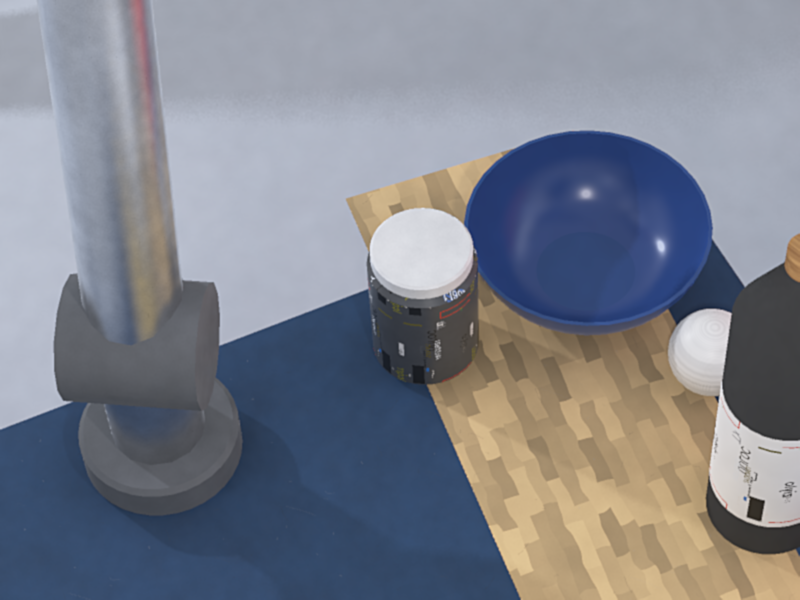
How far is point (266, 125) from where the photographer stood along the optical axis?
278.7 cm

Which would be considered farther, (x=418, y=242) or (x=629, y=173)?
(x=629, y=173)

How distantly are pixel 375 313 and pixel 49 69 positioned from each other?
0.376m

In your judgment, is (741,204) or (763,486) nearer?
(763,486)

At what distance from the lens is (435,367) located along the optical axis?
171.3cm

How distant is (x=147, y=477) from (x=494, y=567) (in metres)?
0.266

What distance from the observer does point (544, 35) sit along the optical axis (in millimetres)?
2859

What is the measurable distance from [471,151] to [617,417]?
107.5 cm

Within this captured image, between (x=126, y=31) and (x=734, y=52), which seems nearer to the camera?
(x=126, y=31)

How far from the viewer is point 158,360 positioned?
1550mm

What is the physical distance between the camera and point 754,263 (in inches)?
103.58

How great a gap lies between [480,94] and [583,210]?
100.1cm

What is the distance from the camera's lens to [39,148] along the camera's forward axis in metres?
2.779

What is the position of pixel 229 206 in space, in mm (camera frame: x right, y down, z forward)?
(-208, -114, 2713)

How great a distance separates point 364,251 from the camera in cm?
266.4

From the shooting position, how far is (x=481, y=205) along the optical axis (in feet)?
5.838

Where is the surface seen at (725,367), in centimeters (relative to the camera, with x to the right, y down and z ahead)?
(22.2, 4.6, 151.6)

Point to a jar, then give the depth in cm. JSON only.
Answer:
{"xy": [423, 296], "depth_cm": 164.3}
